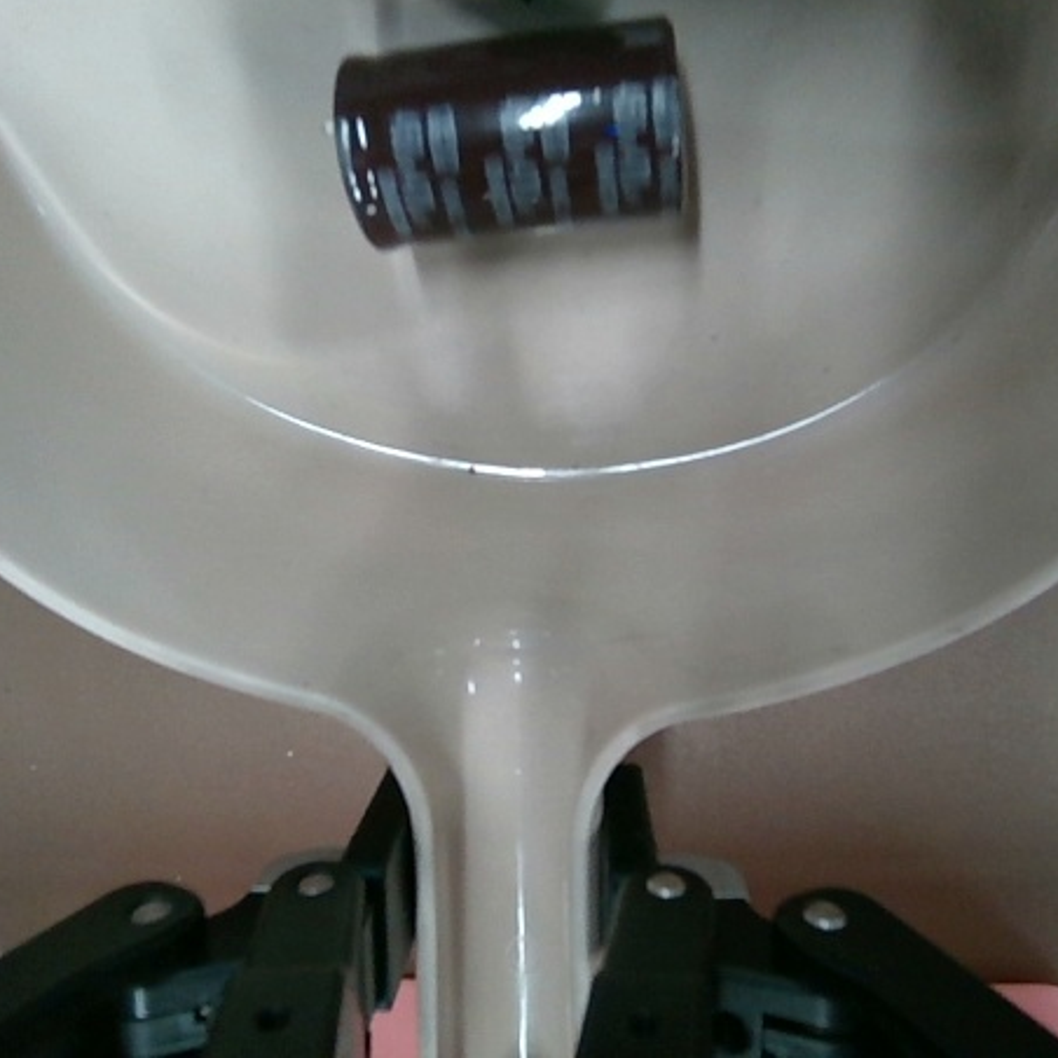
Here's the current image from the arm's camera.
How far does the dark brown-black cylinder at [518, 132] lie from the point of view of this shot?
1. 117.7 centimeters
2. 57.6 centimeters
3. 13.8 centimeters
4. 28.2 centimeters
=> 3
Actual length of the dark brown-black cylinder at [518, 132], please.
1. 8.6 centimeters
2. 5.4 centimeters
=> 2
